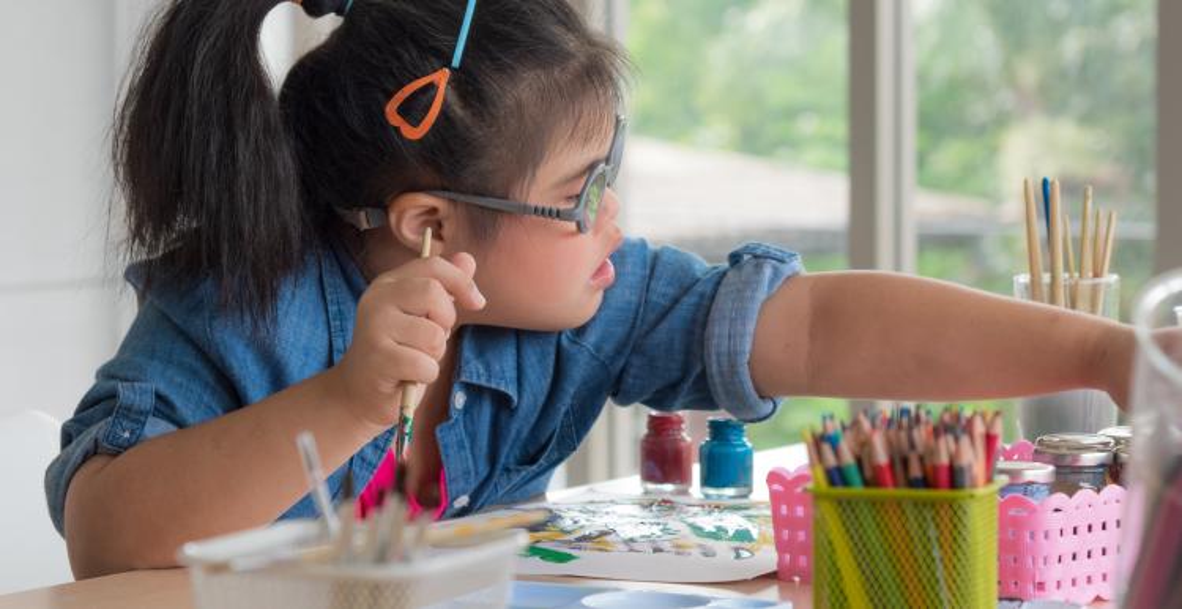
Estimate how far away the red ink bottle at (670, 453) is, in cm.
180.9
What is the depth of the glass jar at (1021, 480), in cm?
146.1
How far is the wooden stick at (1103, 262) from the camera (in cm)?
177.5
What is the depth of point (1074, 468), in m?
1.51
